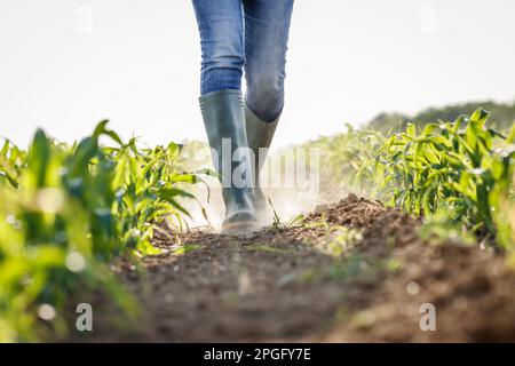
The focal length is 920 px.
Question: How long is it, the rubber boot at (x=226, y=148) in centimeters?
Answer: I'd put the rubber boot at (x=226, y=148) at 39 cm.

Question: What's the distance to the rubber boot at (x=226, y=148) from the camera position in centimeters?
Answer: The depth is 248 cm.

Question: Distance, the rubber boot at (x=226, y=148) to the boot sole at (x=239, y=227) in centimeters?
Answer: About 22 cm apart.

